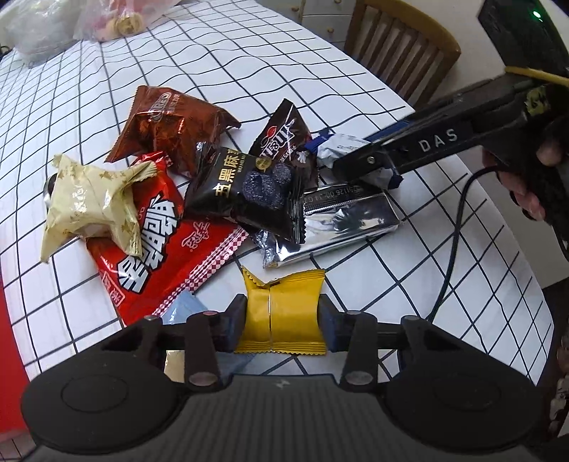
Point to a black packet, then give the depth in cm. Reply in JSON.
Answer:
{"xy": [248, 188], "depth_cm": 14.7}

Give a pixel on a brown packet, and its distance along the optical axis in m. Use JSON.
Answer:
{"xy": [167, 125], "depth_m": 0.162}

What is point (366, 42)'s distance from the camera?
0.772 meters

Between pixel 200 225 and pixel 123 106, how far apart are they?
0.200 meters

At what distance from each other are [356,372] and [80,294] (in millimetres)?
191

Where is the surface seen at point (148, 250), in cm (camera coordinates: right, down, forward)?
(-8.0, 0.8, 14.6)

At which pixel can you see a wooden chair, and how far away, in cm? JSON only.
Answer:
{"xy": [398, 46], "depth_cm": 69.2}

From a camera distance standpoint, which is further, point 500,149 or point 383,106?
point 383,106

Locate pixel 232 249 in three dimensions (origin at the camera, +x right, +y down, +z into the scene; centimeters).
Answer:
(-3.1, 0.8, 16.8)

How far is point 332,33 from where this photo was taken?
0.771 meters

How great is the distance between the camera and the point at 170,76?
0.254 m

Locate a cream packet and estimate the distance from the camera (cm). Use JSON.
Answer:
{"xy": [92, 202], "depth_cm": 11.3}

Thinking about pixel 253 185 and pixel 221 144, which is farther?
pixel 221 144

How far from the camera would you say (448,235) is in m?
0.211

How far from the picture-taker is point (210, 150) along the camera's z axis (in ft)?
0.532

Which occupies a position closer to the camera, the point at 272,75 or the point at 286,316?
the point at 286,316

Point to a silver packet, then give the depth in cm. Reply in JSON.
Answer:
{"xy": [348, 220], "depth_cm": 18.0}

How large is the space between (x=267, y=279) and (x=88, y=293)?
0.441ft

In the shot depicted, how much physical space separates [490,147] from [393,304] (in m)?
0.128

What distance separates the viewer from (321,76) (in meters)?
0.281

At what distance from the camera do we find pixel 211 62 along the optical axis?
273 millimetres

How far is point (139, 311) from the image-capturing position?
146 mm

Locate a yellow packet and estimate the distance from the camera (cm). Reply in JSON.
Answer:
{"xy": [284, 306], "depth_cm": 13.9}
